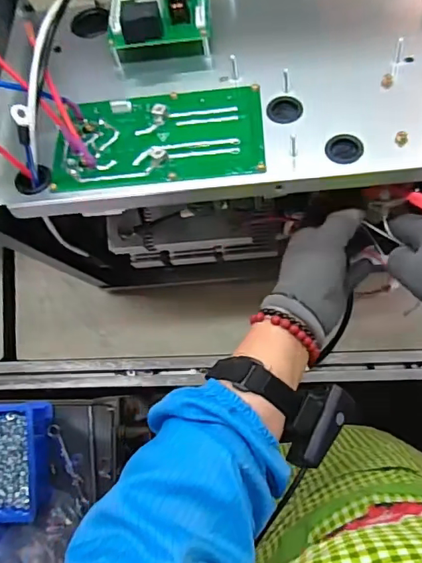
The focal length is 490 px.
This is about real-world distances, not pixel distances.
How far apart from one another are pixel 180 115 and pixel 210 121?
2.8 cm

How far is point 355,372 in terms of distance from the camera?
649 millimetres

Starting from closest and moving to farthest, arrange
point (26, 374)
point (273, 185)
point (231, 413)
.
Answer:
1. point (231, 413)
2. point (273, 185)
3. point (26, 374)

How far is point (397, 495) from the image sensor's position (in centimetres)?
37.3

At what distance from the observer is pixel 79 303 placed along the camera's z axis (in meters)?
0.720

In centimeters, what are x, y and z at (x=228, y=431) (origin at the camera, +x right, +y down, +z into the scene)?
(1.3, 10.7, 33.1)

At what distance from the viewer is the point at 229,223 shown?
0.532 metres

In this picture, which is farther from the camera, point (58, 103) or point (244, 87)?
point (244, 87)

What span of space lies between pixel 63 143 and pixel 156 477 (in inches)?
11.38

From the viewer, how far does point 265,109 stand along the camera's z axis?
435 mm

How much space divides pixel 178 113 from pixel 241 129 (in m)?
0.059

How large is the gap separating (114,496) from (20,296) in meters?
0.480

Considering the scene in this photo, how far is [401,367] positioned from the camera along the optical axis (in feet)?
2.106

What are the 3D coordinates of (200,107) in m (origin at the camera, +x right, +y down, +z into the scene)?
(-0.005, -0.142, 0.449)

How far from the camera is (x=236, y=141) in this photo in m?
0.419

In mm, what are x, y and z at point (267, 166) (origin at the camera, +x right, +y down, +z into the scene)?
(48, -87, 402)

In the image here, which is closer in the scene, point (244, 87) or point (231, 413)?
point (231, 413)

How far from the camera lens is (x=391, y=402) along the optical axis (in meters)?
1.186

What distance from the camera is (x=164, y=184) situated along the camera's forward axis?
407 mm

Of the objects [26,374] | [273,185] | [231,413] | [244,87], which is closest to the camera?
[231,413]

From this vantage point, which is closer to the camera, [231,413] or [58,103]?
[231,413]

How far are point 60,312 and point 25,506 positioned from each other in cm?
26.3

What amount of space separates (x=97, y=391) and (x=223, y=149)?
1.400ft
